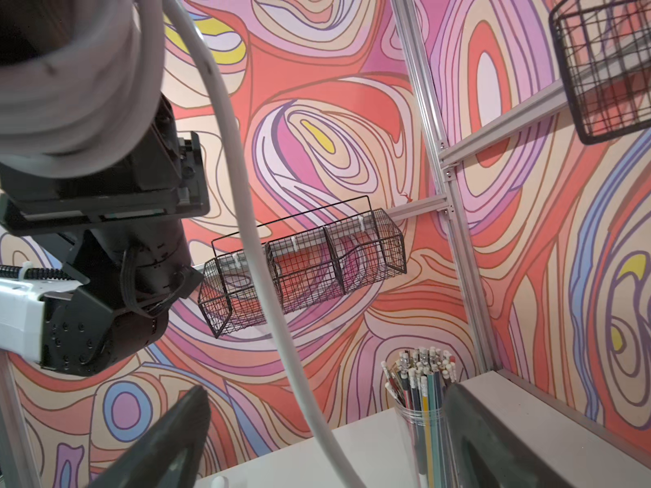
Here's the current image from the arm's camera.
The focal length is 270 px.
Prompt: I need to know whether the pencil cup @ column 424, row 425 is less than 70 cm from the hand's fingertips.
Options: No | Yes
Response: Yes

